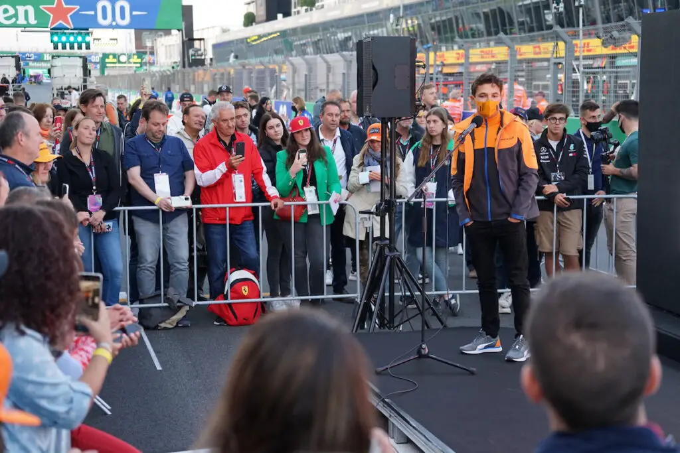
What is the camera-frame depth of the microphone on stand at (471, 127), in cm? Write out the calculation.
Edges: (481, 116), (460, 142)
Actual size across the view ≈ 21.4 cm
Size in pixels = √((481 − 460)² + (142 − 116)²) = 33 px
Focal length ≈ 880 px
Distance = focal length × actual size / size in pixels = 880 × 21.4 / 33 = 570.7 cm
